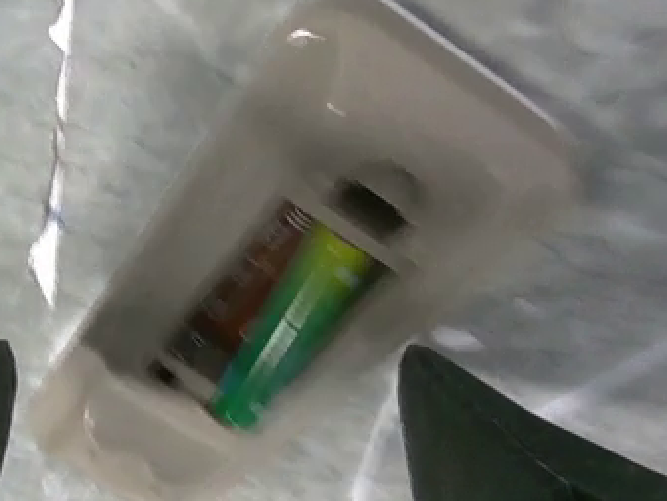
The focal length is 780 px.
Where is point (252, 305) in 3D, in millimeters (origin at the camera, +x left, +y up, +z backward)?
(14, -9, -131)

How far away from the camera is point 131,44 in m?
0.129

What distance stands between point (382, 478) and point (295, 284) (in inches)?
3.12

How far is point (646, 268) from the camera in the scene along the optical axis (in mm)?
139

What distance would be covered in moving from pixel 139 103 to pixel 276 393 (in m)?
0.057

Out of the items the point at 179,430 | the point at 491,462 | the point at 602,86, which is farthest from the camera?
the point at 179,430

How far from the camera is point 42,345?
0.181m

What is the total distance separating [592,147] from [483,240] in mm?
23

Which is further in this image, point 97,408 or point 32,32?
point 97,408

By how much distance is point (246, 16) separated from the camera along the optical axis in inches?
4.84

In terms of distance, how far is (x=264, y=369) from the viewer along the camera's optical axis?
13.5cm

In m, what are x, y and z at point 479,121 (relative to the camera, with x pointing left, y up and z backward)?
(-0.020, 0.018, -0.113)

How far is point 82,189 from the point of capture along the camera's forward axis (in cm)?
15.0

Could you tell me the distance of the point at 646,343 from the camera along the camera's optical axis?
148 millimetres

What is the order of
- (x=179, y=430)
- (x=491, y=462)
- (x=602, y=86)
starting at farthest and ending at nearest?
(x=179, y=430) → (x=602, y=86) → (x=491, y=462)

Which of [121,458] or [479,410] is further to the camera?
[121,458]

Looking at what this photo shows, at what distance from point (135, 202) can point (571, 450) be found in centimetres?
9.2

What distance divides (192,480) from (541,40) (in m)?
0.110

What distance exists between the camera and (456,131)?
0.369 ft

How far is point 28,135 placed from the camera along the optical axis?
0.144 m

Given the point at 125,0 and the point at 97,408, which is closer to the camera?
the point at 125,0

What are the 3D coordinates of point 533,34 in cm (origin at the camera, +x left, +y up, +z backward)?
(-2.9, 3.1, -11.8)
